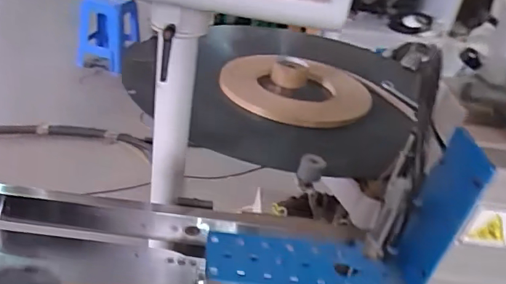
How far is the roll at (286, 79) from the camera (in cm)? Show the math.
Endpoints: (218, 80), (372, 103)
Actual size ~ 35.8 cm
Size in the image = sqrt((372 - 218)**2 + (103 - 80)**2) = 156 px
Focal length ~ 470 px
Distance = focal length * actual size / size in the image = 470 * 35.8 / 156 = 107.9 cm
